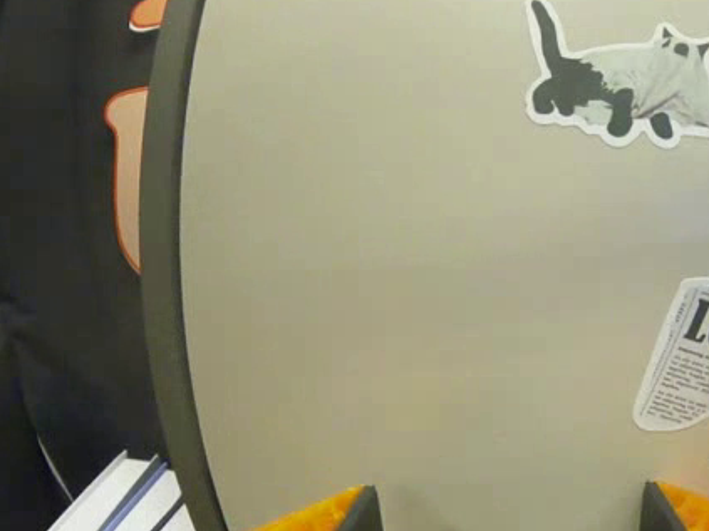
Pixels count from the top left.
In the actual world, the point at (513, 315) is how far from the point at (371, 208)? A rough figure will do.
Around 58 millimetres.

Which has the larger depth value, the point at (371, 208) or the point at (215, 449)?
The point at (215, 449).

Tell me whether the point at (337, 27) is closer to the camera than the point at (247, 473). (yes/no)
Yes.

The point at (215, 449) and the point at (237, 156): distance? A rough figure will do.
Around 130 millimetres.

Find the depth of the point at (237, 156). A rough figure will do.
Around 183 millimetres.

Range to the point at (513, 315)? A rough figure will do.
Around 155 millimetres.

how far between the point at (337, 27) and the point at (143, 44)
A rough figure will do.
Around 648 millimetres.

